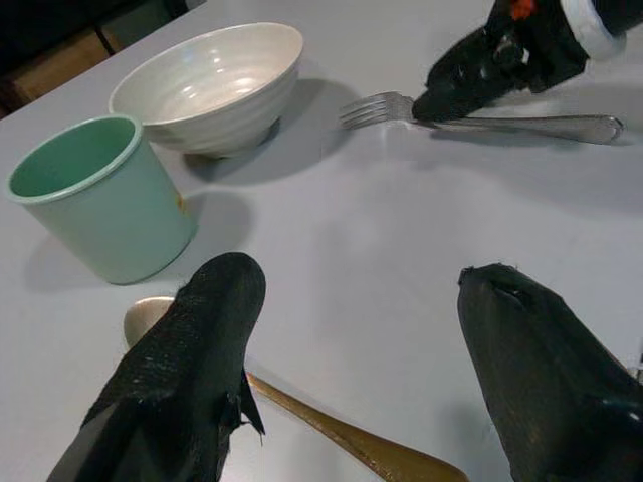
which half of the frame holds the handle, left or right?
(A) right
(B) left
A

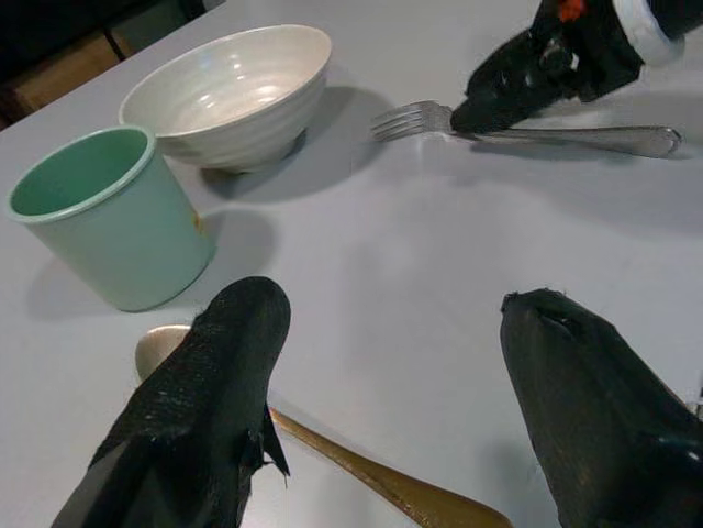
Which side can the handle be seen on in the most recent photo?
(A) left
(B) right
B

